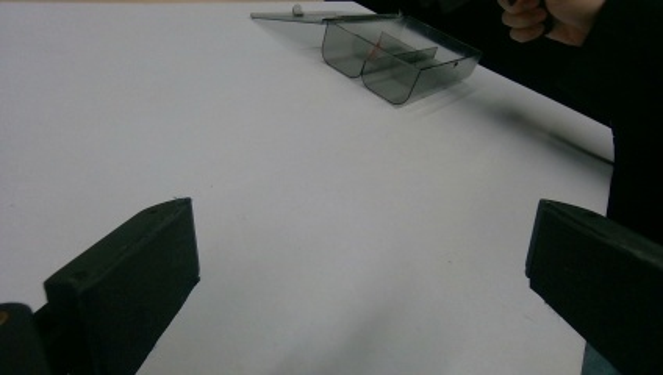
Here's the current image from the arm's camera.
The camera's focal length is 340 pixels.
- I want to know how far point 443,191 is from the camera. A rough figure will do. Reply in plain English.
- About 27 cm.
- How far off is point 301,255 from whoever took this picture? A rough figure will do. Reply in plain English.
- Point 301,255 sits about 19 cm away.
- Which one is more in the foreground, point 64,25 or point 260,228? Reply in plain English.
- Point 260,228 is in front.
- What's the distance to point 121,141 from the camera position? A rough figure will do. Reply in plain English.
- Somewhere near 22 cm.
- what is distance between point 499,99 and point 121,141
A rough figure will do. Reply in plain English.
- Straight line: 44 cm.
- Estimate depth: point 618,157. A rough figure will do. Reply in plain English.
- It's about 42 cm away.
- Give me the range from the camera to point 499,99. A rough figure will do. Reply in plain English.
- It's about 45 cm away.
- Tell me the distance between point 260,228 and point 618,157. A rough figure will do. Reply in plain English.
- Around 46 cm.
